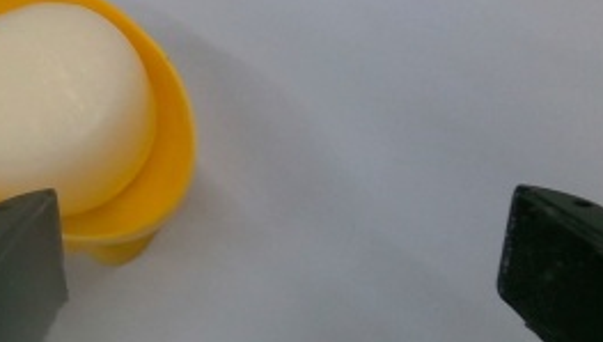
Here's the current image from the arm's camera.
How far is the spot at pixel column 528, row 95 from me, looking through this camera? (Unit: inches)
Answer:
It's roughly 8.3 inches from the lens.
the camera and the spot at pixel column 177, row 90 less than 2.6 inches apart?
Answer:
no
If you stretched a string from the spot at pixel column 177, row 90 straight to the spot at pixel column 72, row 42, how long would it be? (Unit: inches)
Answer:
Around 1.3 inches, point to point.
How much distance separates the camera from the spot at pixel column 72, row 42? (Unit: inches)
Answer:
Somewhere near 5.5 inches.
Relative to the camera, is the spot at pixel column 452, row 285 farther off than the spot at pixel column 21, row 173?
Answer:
yes
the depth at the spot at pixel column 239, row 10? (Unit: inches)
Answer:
Roughly 9.0 inches.
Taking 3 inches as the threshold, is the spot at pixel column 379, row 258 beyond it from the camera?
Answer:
yes
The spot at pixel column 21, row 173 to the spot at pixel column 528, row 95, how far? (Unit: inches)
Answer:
That's roughly 7.4 inches.
